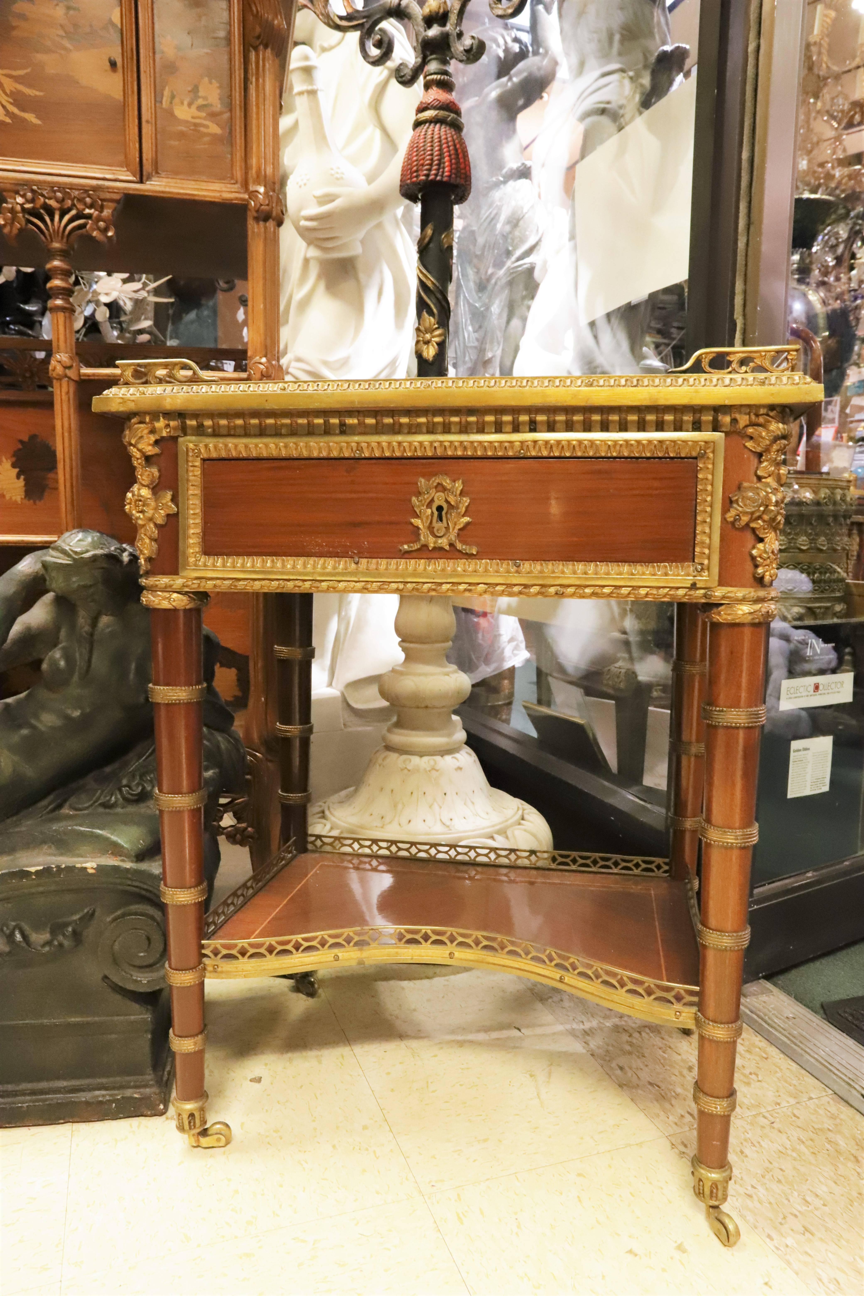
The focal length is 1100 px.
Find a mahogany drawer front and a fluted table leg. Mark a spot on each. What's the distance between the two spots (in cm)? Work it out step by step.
Mahogany drawer front: pixel (452, 507), depth: about 93.6 cm
Fluted table leg: pixel (724, 894), depth: about 94.5 cm
Offset across the image: about 40.8 cm
Depth offset = 94.5 - 93.6 = 0.9 cm
Straight-line distance = sqrt(offset across the image^2 + depth offset^2) = sqrt(40.8^2 + 0.9^2) = 40.8 cm
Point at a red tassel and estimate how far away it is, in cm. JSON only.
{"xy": [437, 149], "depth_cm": 104.3}
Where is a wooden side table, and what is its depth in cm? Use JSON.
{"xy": [522, 535], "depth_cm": 93.0}
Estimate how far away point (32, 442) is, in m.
1.551
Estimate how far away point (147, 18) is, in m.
1.323
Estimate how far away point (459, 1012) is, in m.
1.295
